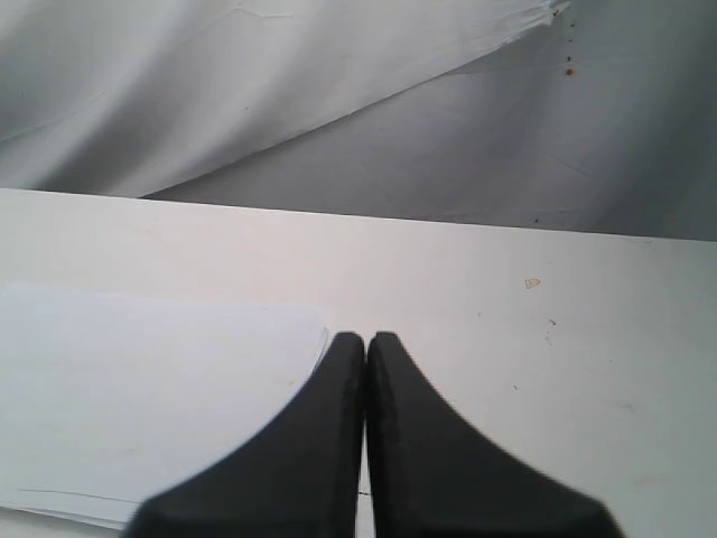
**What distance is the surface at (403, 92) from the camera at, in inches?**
36.8 in

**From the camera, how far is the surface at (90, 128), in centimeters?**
104.2 cm

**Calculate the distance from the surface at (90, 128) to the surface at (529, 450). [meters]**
0.980 m

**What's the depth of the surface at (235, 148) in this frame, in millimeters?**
1036 mm

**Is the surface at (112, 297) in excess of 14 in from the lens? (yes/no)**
yes

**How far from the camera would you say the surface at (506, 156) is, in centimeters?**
94.1 cm

